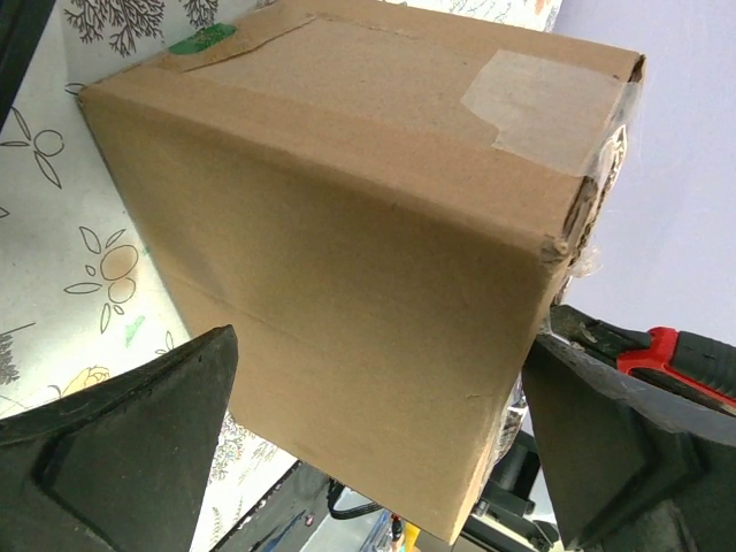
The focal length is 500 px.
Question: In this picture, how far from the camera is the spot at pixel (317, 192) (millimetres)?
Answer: About 99 millimetres

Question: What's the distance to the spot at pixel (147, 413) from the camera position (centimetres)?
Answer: About 9.5 centimetres

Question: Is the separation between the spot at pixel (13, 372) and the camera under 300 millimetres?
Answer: Yes

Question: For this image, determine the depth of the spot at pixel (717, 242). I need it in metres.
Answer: About 0.584 metres

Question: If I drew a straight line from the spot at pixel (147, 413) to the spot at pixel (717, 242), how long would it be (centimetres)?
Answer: About 68.1 centimetres

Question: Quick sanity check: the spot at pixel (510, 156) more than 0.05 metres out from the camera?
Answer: Yes

